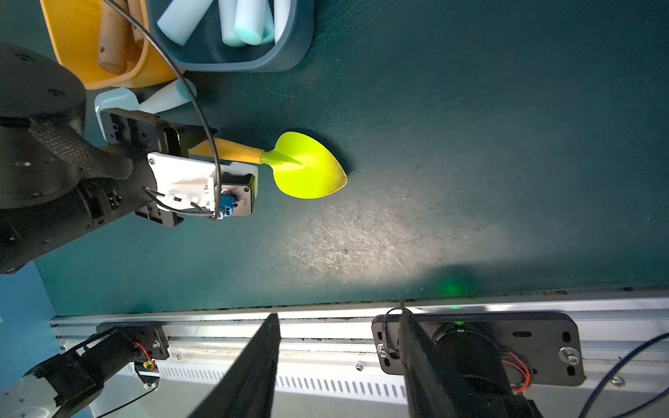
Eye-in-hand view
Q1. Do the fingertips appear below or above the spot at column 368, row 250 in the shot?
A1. below

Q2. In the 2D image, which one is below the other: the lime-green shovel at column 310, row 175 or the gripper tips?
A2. the gripper tips

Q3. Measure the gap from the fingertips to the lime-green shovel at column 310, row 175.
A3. 0.19 m

